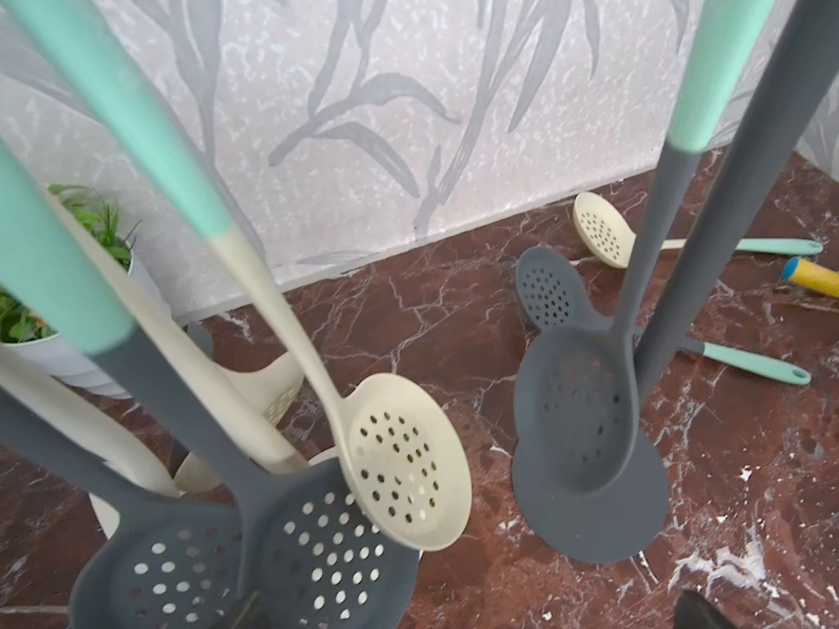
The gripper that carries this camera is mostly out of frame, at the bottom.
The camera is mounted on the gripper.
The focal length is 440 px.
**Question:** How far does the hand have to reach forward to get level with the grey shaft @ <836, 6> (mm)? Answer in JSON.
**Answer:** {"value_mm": 87}

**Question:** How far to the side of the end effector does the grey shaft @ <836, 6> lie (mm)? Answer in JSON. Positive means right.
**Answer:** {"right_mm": 99}

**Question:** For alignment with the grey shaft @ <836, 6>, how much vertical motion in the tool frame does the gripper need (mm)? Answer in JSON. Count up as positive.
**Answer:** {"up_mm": 117}

